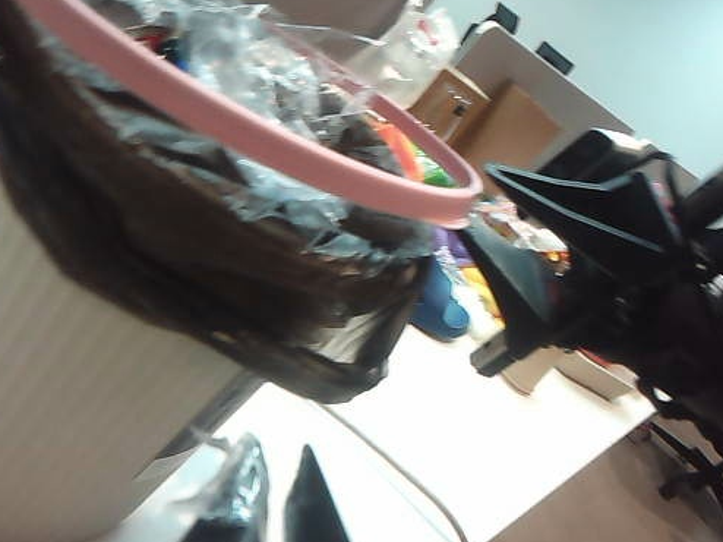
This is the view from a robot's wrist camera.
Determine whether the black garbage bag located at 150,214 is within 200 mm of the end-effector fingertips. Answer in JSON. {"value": true}
